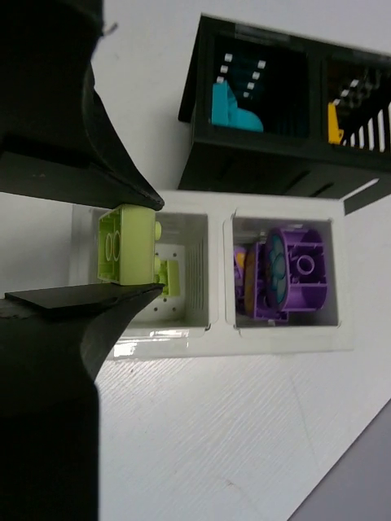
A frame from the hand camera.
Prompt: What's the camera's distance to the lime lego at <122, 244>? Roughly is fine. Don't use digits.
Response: thirteen centimetres

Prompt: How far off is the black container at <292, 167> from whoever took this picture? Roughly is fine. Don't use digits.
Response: twenty-five centimetres

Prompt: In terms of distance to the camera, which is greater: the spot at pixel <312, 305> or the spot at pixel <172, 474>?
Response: the spot at pixel <172, 474>

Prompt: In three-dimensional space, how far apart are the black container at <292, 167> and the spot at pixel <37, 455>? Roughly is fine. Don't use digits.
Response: twenty-five centimetres

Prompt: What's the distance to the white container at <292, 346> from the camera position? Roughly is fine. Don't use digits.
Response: twenty-one centimetres

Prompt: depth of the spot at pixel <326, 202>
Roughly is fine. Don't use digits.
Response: twenty-three centimetres

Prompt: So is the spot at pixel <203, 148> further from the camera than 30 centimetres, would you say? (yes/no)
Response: no

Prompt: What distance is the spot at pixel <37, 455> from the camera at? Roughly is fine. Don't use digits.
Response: three centimetres

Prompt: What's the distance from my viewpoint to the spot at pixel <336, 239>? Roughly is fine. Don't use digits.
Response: twenty-three centimetres

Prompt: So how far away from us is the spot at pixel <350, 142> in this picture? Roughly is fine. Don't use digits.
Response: thirty-three centimetres

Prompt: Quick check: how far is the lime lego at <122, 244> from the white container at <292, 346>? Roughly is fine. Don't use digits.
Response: fourteen centimetres

